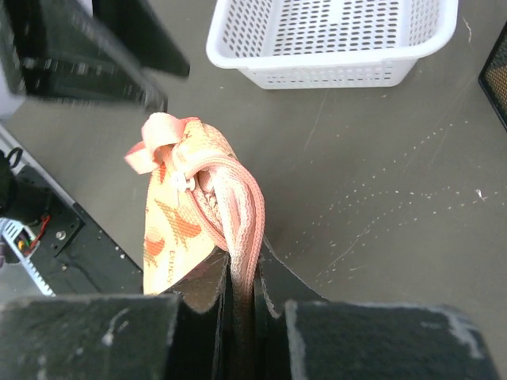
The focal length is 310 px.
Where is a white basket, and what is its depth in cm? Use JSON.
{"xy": [287, 43], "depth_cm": 46.6}
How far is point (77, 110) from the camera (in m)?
0.580
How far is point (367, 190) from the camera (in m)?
0.367
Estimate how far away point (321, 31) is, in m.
0.455
